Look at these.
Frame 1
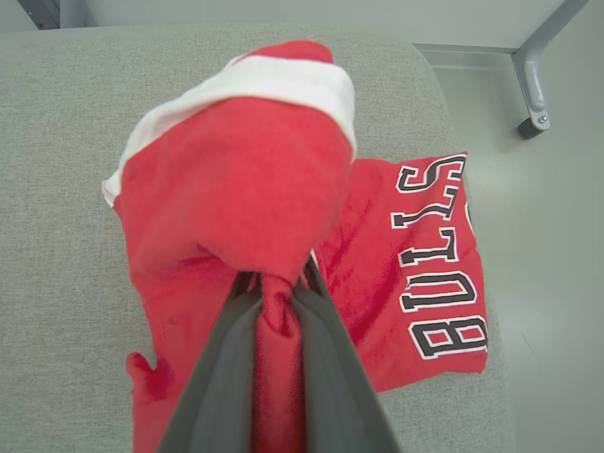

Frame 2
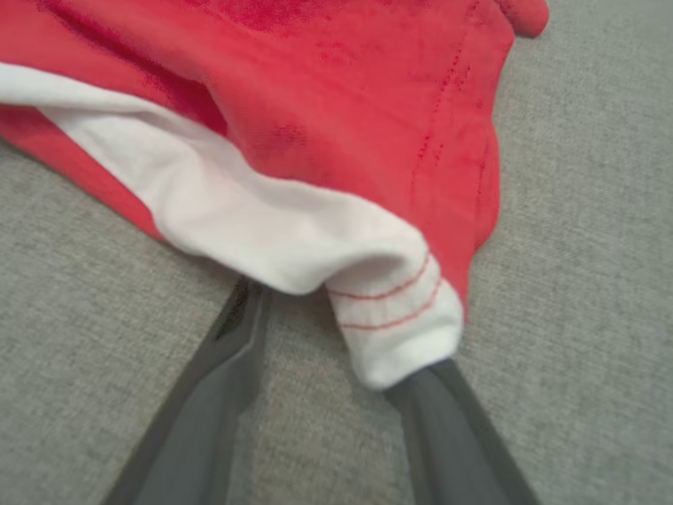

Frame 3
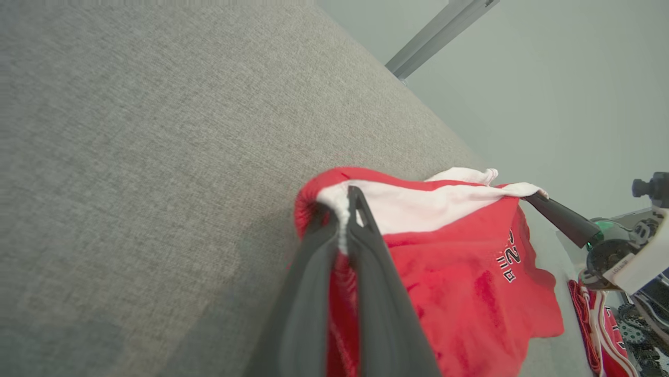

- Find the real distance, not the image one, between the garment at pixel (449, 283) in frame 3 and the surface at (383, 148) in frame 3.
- 11.5 centimetres
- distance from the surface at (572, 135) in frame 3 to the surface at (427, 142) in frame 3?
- 67.9 centimetres
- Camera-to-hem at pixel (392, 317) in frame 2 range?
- 8.3 centimetres
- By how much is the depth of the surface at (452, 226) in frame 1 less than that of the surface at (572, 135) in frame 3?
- 43.2 centimetres
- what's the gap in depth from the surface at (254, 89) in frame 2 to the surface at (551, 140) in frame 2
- 4.2 centimetres
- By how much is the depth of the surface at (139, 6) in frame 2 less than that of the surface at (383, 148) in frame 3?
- 8.9 centimetres
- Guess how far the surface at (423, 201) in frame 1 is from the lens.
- 25.2 centimetres
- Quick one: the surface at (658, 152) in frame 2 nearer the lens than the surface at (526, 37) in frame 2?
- yes
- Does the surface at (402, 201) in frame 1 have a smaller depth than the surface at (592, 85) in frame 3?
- yes
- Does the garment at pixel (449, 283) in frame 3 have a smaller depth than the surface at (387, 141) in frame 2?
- no
